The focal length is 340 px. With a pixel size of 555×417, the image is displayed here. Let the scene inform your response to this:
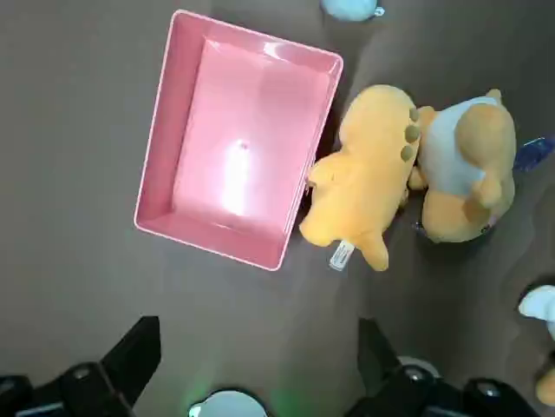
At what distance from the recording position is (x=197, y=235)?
553 millimetres

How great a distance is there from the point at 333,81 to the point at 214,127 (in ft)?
0.711

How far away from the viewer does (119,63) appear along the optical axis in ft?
1.876

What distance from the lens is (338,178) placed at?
1.501 ft

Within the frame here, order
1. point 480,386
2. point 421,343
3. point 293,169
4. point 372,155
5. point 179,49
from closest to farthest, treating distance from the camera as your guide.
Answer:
point 480,386, point 372,155, point 179,49, point 293,169, point 421,343

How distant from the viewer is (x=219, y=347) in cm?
67.1

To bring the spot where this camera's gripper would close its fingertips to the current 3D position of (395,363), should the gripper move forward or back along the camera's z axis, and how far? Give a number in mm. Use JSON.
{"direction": "back", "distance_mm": 50}

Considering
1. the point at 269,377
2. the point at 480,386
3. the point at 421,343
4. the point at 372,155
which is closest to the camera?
the point at 480,386

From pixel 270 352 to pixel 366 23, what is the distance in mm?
606

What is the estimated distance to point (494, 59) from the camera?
0.514 metres

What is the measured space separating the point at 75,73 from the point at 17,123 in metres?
0.151

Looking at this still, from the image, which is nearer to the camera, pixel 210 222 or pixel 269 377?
pixel 210 222

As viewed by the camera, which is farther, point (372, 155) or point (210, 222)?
point (210, 222)

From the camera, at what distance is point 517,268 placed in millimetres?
578

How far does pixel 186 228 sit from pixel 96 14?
0.389m

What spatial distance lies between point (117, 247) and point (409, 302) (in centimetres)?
56.0

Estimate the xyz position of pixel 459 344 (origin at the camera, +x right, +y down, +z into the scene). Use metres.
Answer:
(0.334, 0.243, 0.618)

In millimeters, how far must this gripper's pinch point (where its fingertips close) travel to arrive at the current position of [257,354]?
559

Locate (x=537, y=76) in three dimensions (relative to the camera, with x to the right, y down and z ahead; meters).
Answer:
(0.397, -0.211, 0.513)

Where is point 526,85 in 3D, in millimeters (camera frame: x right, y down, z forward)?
(384, -198, 517)

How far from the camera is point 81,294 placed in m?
0.678

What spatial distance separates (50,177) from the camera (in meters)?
0.630

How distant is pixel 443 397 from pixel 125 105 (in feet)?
2.077

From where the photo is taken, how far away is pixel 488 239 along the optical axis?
573mm

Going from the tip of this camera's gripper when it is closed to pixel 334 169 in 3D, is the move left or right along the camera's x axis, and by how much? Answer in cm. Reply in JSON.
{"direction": "right", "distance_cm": 8.3}

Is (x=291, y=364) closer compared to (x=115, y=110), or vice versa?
(x=115, y=110)

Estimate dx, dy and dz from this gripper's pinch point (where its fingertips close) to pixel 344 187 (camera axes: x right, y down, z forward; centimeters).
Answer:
(9.8, -8.6, 30.5)
